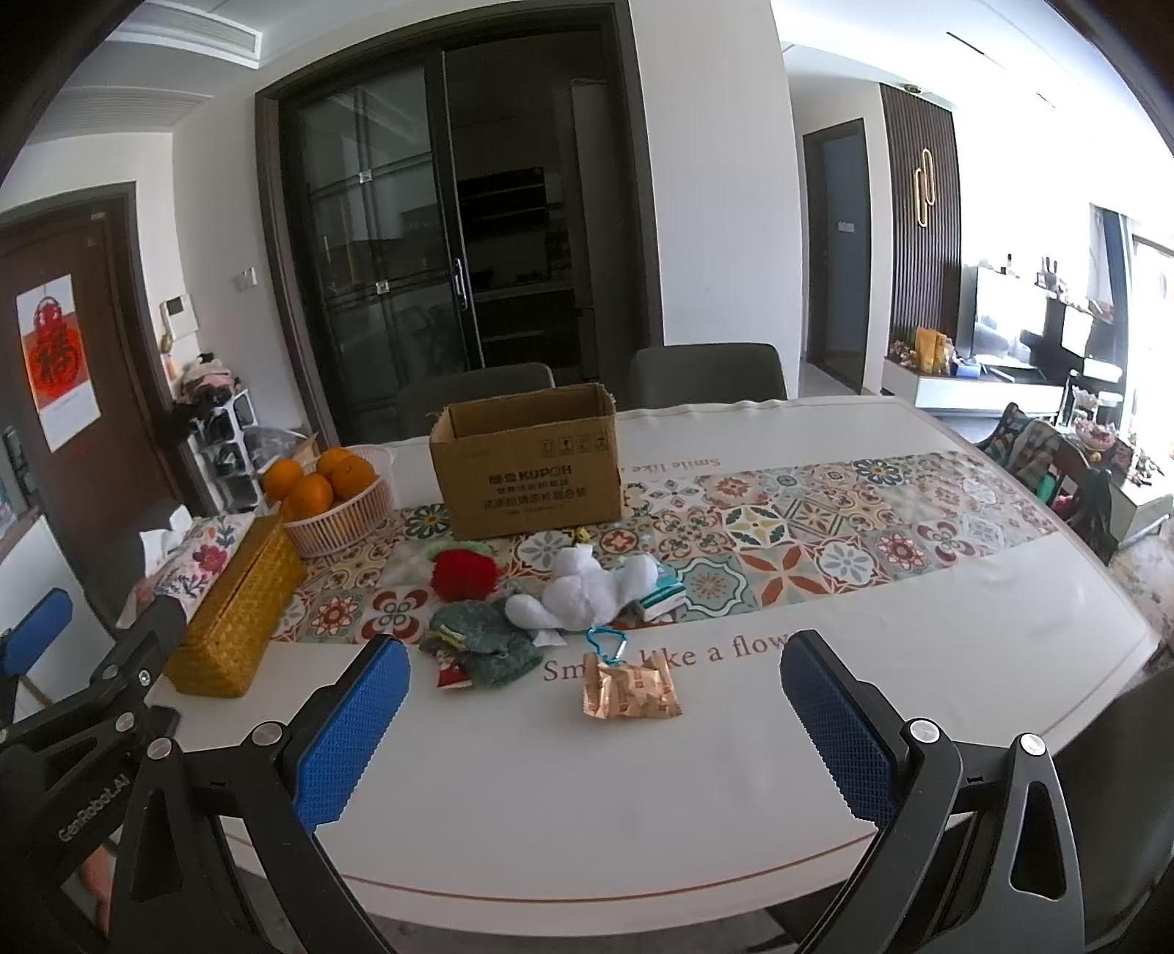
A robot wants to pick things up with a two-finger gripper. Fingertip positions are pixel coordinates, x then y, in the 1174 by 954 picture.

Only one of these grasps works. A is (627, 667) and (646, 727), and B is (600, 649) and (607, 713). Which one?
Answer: A

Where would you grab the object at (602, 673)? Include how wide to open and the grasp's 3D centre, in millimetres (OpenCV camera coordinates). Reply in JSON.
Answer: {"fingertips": [[579, 688], [677, 675]], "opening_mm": 90, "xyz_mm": [32, 161, 389]}

